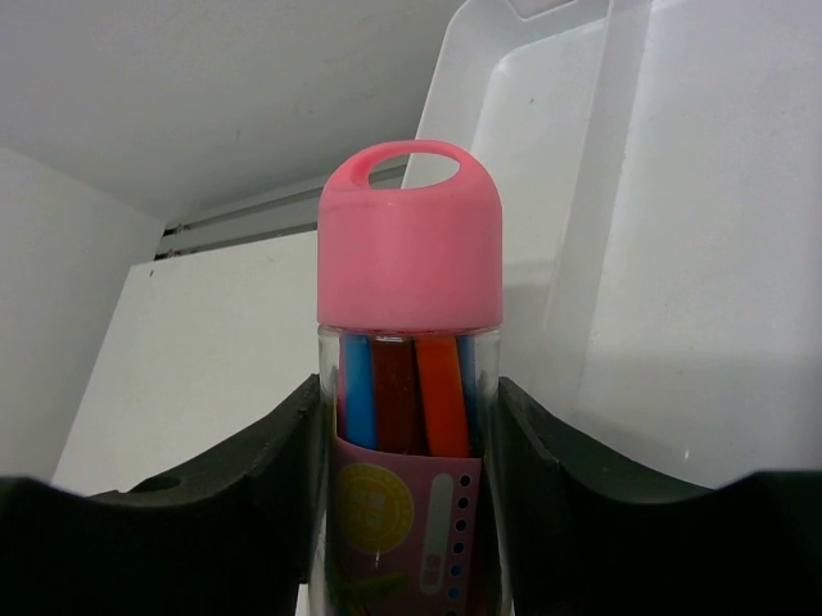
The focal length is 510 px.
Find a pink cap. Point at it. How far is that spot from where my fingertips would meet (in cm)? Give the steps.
Where the fingertips would meet: pixel (410, 387), depth ≈ 14.9 cm
Pink cap: pixel (409, 262), depth ≈ 10.8 cm
Forward = object depth - fingertip depth = 10.8 - 14.9 = -4.1 cm
Right of the fingertips ≈ 0.0 cm
Down from the fingertips ≈ -3.3 cm
Straight-line distance = √(forward² + right² + down²) = √((-4.1)² + 0.0² + (-3.3)²) = 5.3 cm
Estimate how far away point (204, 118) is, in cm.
37.2
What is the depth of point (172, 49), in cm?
30.4
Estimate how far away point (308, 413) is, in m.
0.112
